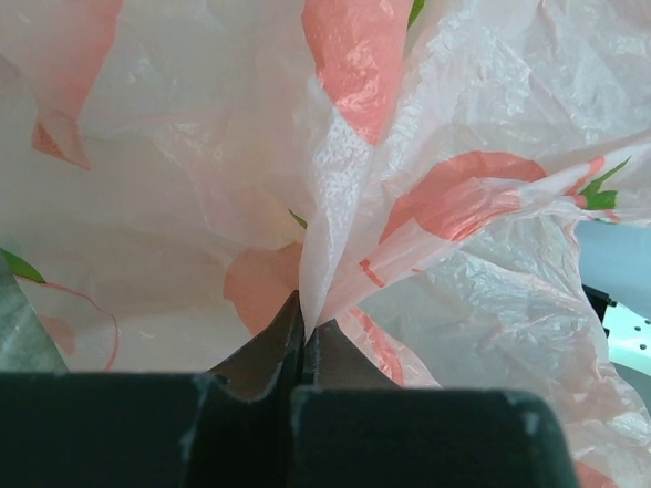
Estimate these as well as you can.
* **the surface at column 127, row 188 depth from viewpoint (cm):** 18.4
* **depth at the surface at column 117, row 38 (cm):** 17.6
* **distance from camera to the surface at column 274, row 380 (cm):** 7.6
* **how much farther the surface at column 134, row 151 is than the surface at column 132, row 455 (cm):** 15.4
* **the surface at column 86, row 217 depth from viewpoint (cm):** 18.1
